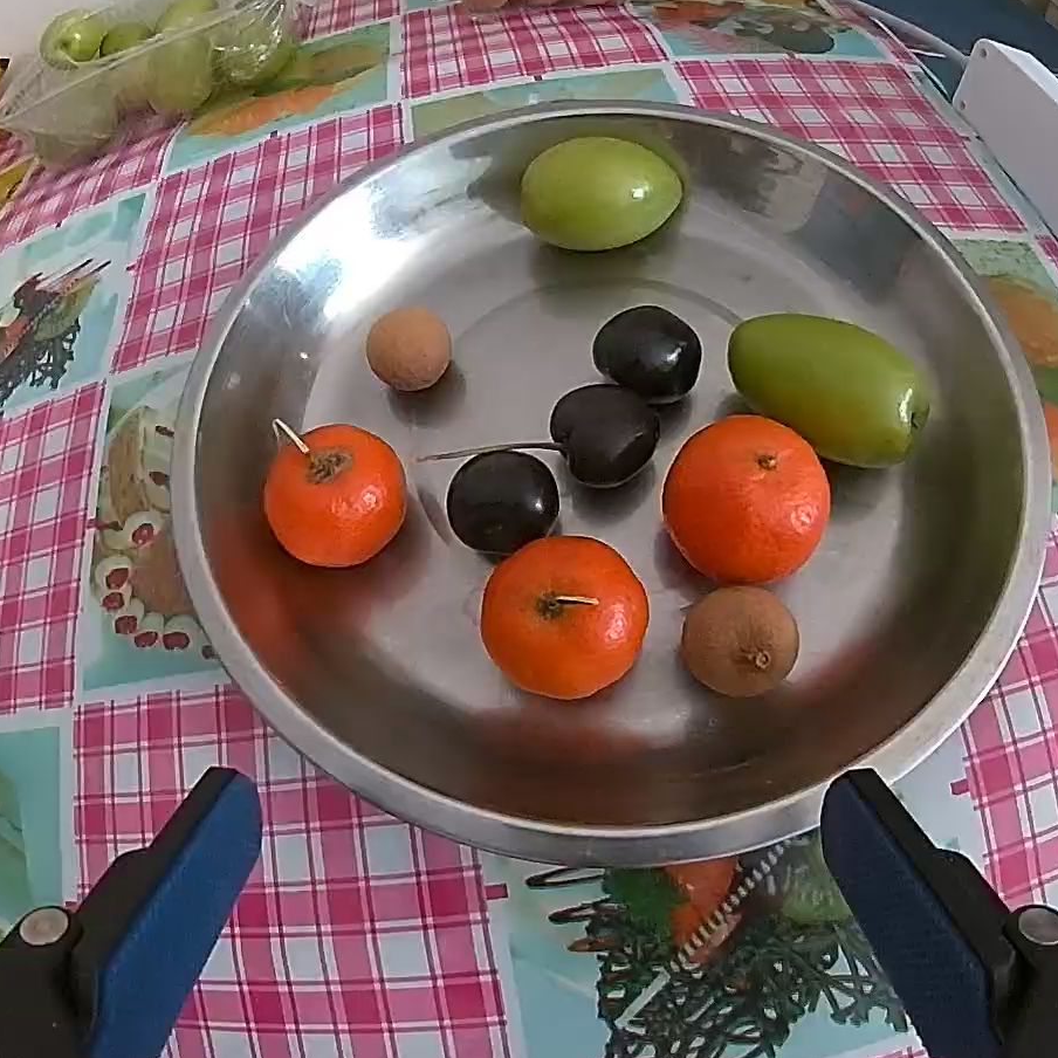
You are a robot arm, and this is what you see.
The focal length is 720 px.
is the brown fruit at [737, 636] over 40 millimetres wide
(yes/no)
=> no
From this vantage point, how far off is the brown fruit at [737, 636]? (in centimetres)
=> approximately 15.1 centimetres
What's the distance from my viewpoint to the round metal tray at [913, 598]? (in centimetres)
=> approximately 16.4 centimetres
